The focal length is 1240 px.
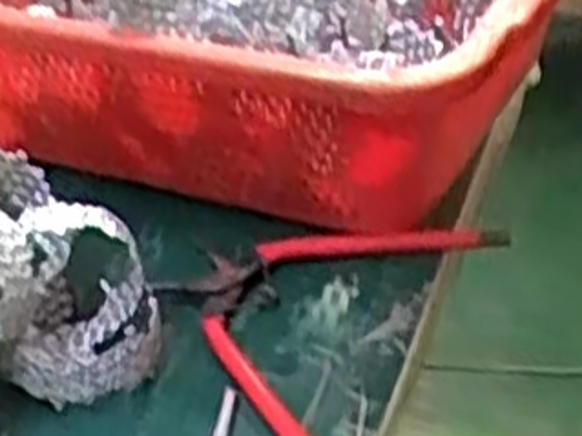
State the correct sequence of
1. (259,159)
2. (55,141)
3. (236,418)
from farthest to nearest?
(55,141)
(259,159)
(236,418)

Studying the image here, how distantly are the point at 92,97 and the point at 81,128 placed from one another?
0.028m

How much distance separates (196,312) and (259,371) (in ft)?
0.138

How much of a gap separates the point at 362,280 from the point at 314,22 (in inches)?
4.40

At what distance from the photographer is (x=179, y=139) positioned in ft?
1.740

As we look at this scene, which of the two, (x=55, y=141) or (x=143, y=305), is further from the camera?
(x=55, y=141)

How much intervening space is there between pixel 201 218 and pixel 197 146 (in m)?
0.037

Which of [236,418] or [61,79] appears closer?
[236,418]

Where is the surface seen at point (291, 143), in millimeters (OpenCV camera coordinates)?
(0, -30, 502)

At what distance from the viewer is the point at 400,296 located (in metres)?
0.510

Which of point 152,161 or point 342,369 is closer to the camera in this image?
point 342,369

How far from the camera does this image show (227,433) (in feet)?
1.474

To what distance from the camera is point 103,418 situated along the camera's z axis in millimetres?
464

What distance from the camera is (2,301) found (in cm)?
44.0

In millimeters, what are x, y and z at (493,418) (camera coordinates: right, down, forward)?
(222, 220, 1379)

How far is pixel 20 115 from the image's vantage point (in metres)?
0.574

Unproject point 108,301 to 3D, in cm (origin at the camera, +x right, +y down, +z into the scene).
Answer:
(-7.3, 3.4, 49.5)

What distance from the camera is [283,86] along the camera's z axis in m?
0.470

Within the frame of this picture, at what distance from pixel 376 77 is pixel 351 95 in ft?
0.037

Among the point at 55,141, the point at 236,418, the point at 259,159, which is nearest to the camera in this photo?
the point at 236,418

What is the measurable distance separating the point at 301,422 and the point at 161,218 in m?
0.139

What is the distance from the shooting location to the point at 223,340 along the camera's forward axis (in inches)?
19.23

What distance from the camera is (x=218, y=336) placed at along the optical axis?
0.491 metres
